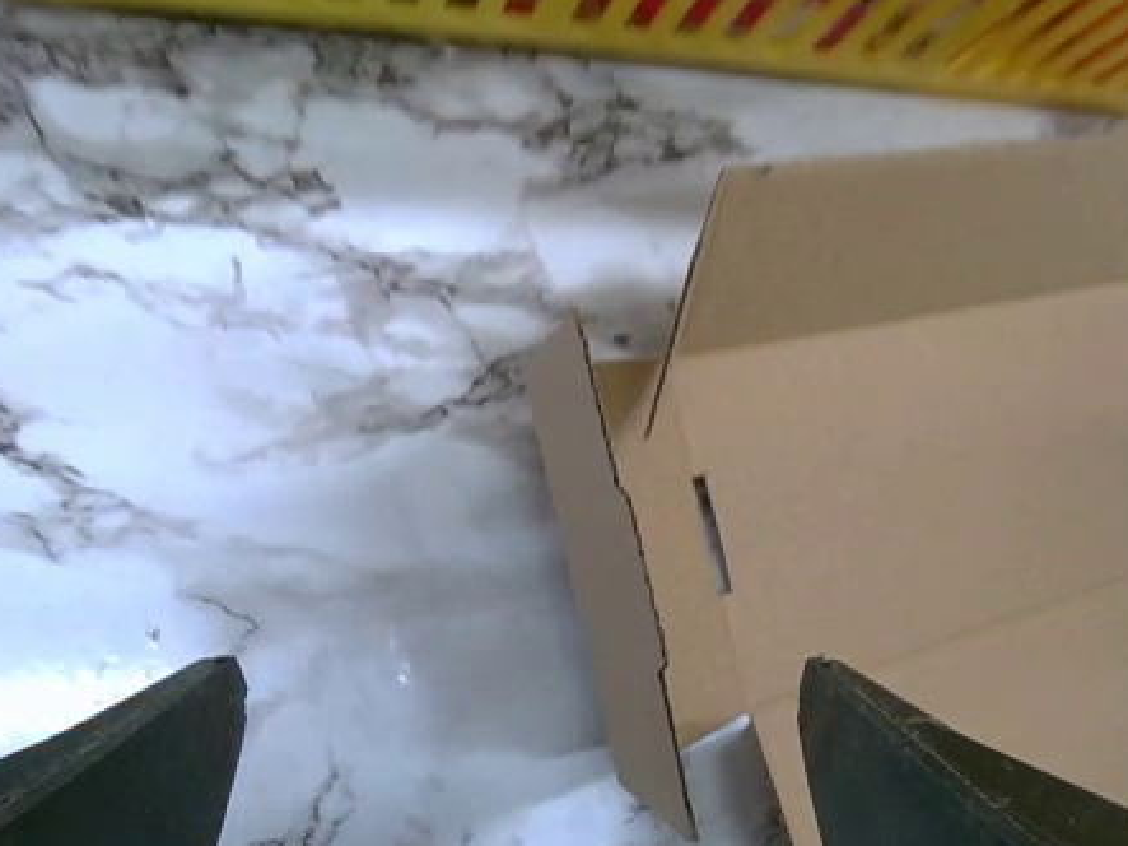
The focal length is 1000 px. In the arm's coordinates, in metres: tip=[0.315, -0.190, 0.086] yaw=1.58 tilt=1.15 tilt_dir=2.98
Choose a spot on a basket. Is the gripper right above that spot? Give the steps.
Basket: pixel (1116, 24)
Spot straight below the gripper: (406, 723)
Offset right in the image ~ 0.184 m
Offset up in the image ~ 0.194 m
Image right, in the arm's axes = (cos(yaw), sin(yaw)) = (cos(1.58), sin(1.58)) = (-0.009, 1.000)
Image up, in the arm's axes = (-sin(yaw), cos(yaw)) = (-1.000, -0.009)
Move = offset right * image right + offset up * image up = 0.184 * (-0.009, 1.000) + 0.194 * (-1.000, -0.009) = (-0.196, 0.182) m
Target = tip + move = (0.315, -0.190) + (-0.196, 0.182) = (0.119, -0.008) m
Length of the move = sqrt((-0.196)**2 + 0.182**2) = 0.267 m
Lined up (within 0.02 m)? 0.267 >= 0.02, so no
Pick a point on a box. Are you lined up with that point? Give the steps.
Box: pixel (945, 434)
Spot straight below the gripper: (406, 723)
Offset right in the image ~ 0.154 m
Offset up in the image ~ 0.086 m
Image right, in the arm's axes = (cos(yaw), sin(yaw)) = (cos(1.58), sin(1.58)) = (-0.009, 1.000)
Image up, in the arm's axes = (-sin(yaw), cos(yaw)) = (-1.000, -0.009)
Move = offset right * image right + offset up * image up = 0.154 * (-0.009, 1.000) + 0.086 * (-1.000, -0.009) = (-0.087, 0.153) m
Target = tip + move = (0.315, -0.190) + (-0.087, 0.153) = (0.228, -0.037) m
Length of the move = sqrt((-0.087)**2 + 0.153**2) = 0.176 m
Lined up (within 0.02 m)? 0.176 >= 0.02, so no
